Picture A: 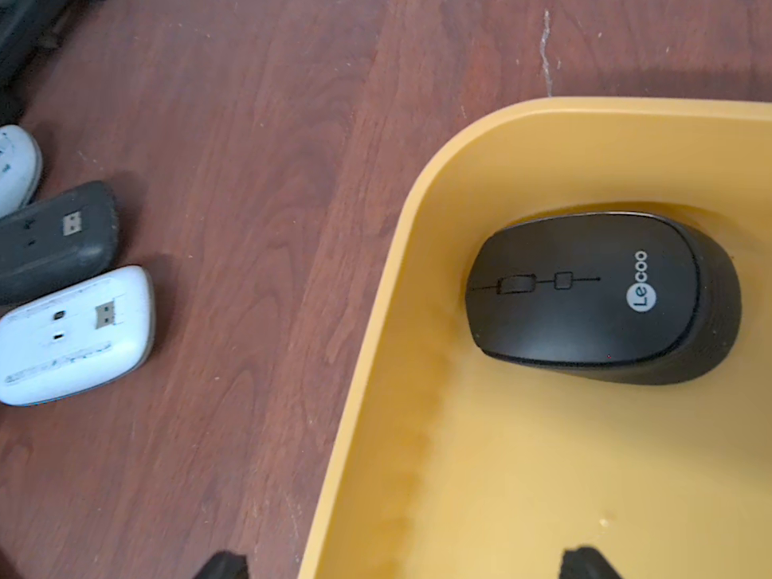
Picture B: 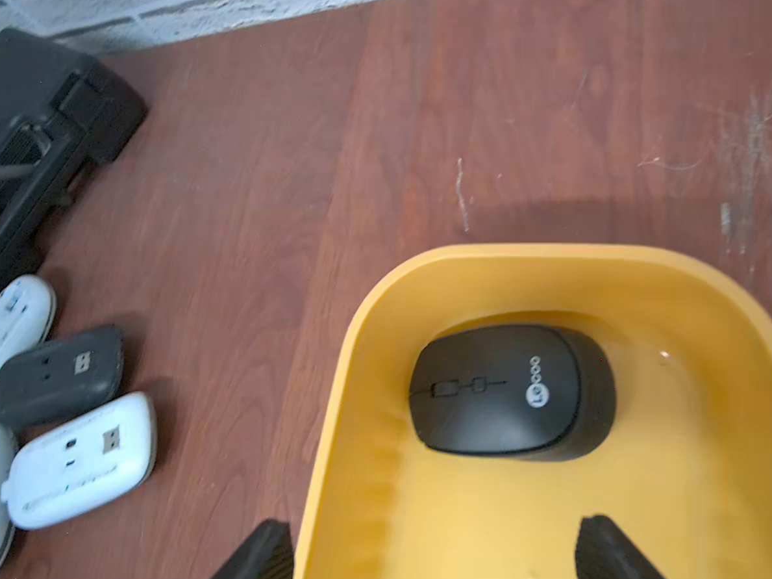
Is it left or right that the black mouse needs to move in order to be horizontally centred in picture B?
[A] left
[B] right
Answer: [A]
